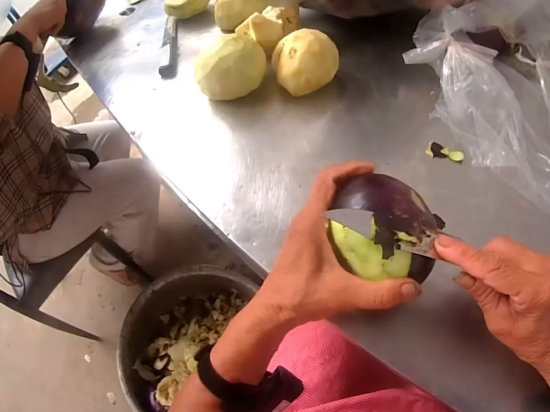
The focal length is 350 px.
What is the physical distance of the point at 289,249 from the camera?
0.854 ft

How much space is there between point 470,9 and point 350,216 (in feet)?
1.21

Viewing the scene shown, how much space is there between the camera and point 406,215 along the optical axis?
0.23 meters

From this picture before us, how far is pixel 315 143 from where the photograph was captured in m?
0.40

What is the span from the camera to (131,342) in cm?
98.3

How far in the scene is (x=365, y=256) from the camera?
23.3 cm

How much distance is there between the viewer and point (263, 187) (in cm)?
37.2

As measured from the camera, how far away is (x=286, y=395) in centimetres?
31.2

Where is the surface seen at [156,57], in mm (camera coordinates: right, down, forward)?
(-222, -252, 550)

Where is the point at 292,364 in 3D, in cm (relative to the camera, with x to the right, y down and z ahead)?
(1.4, 22.1, 45.8)

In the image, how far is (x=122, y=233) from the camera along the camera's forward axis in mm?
962

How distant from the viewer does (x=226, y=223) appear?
35.7 centimetres

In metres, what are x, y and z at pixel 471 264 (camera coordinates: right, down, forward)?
(0.129, 0.040, 0.203)
